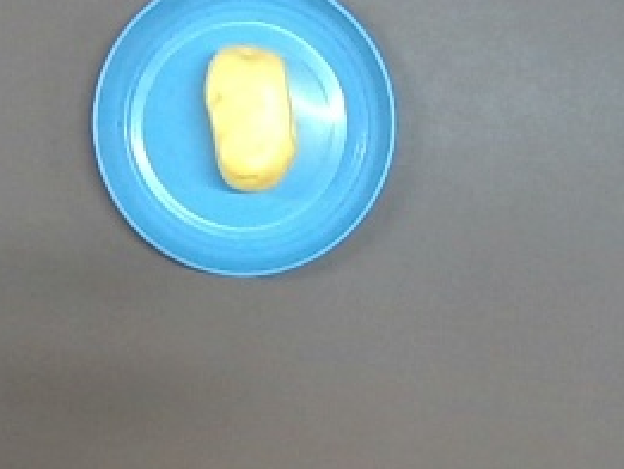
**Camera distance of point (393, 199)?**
63.5 cm or so.

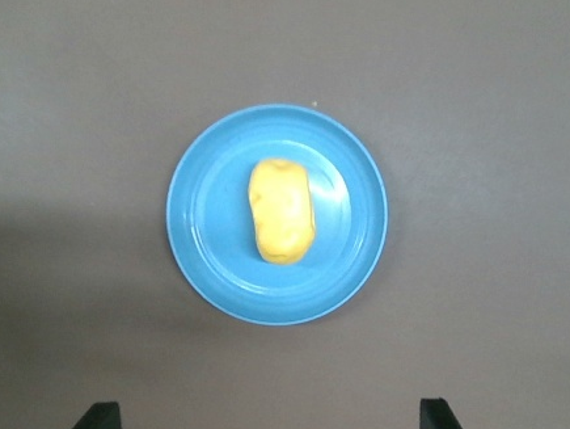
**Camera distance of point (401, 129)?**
46.9 cm or so.

